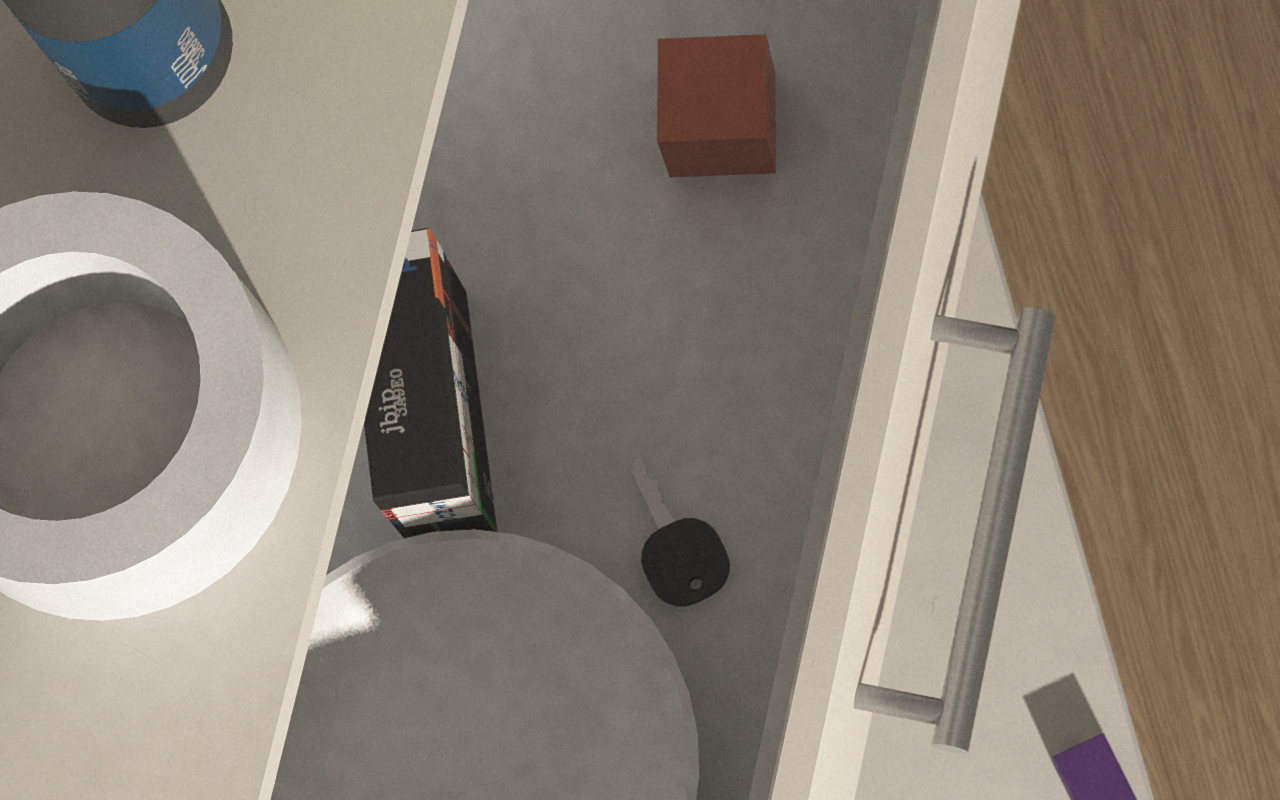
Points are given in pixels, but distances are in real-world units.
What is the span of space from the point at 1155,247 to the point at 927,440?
4.351 ft

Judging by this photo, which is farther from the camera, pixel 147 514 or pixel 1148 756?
pixel 1148 756

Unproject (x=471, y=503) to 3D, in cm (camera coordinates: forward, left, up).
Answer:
(107.3, 5.2, -3.2)

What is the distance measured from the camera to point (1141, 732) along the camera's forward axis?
2.314m

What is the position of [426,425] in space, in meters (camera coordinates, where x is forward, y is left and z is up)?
(1.058, 0.065, -0.008)

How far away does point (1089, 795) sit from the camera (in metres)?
1.349

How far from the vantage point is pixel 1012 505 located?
103.5cm

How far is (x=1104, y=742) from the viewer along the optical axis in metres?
1.354

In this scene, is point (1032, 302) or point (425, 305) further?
point (1032, 302)

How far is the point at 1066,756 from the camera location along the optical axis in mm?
1354

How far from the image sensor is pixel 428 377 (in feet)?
3.485

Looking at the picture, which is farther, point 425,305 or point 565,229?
point 565,229

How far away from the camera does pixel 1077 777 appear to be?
135.2 centimetres

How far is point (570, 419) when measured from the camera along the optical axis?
3.694 ft

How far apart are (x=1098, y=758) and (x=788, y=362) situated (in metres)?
0.304

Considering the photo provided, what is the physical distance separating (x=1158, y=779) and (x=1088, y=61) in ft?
1.660

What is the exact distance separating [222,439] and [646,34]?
0.908ft

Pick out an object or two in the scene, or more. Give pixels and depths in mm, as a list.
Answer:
- cube (716, 105): 1111 mm
